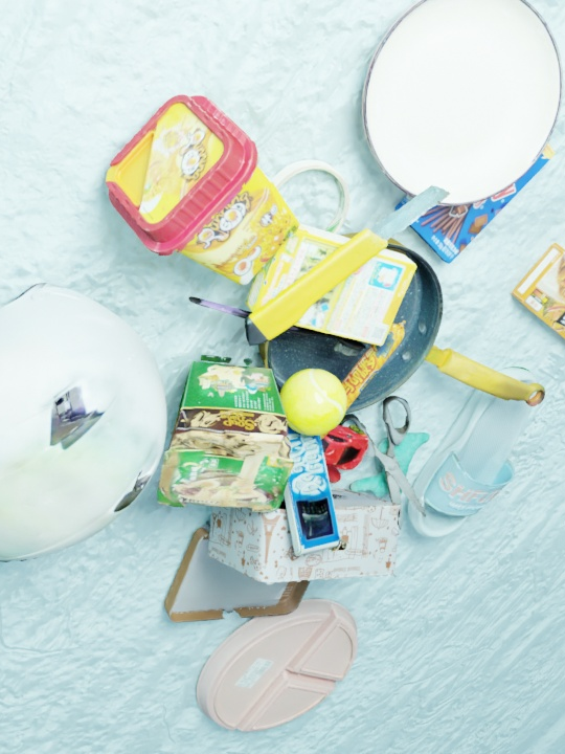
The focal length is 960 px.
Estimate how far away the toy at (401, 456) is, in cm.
112.9
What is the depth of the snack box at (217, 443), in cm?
91.1
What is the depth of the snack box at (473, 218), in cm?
95.0
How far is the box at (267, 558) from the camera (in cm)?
107.1
